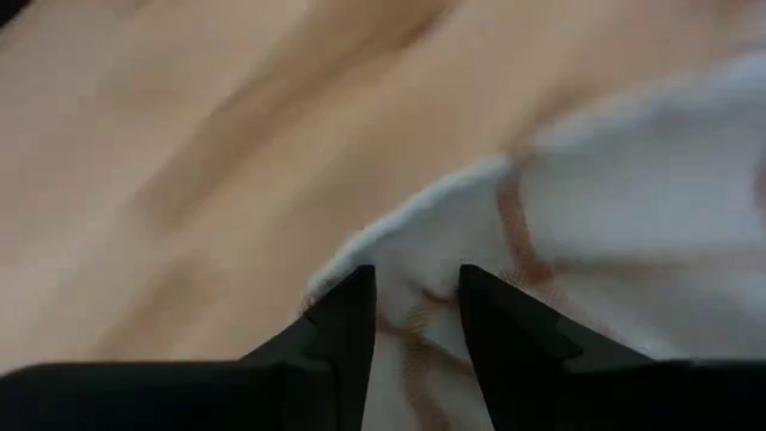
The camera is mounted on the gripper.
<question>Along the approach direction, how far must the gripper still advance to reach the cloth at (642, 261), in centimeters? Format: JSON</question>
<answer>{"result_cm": 0.6}</answer>
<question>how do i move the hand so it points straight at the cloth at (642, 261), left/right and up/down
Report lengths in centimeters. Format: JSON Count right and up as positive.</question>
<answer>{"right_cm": 6.5, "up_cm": 0.5}</answer>
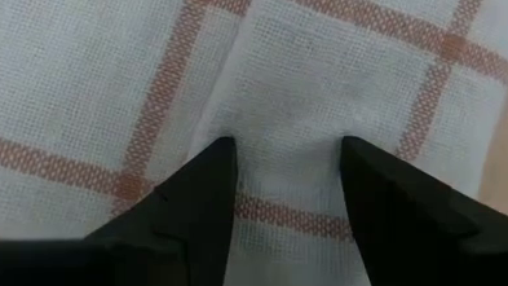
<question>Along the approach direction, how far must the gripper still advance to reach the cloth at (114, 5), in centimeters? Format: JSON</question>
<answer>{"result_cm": 1.5}</answer>
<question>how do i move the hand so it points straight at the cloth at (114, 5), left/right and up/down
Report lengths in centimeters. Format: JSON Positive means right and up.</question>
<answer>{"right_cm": -4.7, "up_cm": 3.8}</answer>
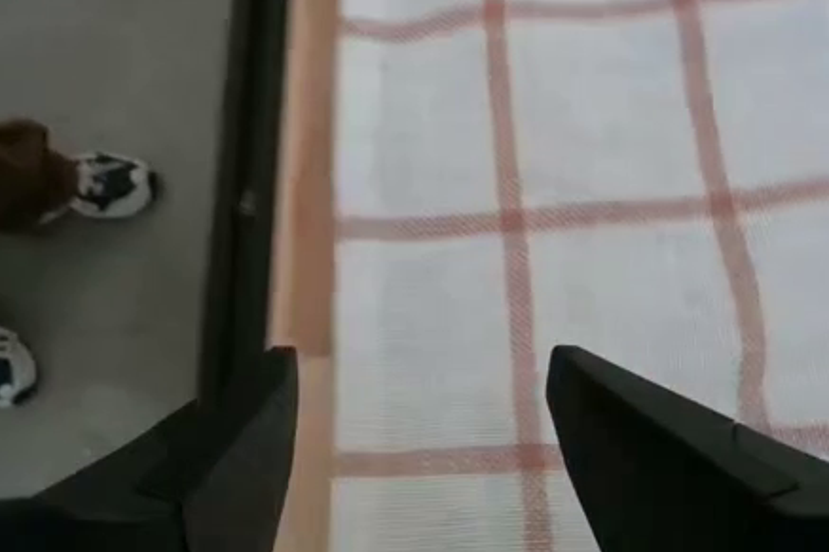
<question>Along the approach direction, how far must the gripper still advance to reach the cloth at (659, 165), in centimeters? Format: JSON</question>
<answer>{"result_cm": 8.3}</answer>
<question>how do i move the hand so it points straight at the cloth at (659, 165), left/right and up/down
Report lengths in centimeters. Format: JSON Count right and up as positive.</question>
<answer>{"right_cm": 7.2, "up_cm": 2.2}</answer>
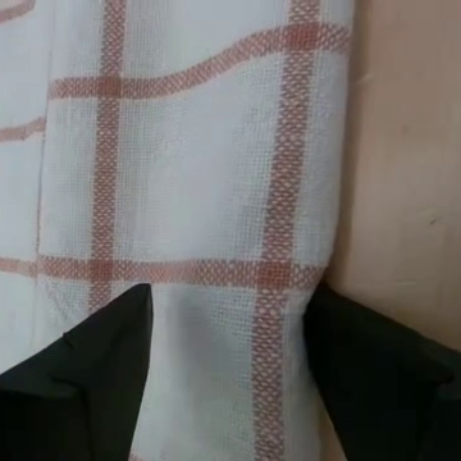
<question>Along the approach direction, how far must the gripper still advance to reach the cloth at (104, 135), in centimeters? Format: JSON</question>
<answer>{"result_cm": 3.0}</answer>
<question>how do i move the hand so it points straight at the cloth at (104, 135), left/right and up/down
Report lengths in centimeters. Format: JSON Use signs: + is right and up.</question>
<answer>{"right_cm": -3.7, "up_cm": 4.1}</answer>
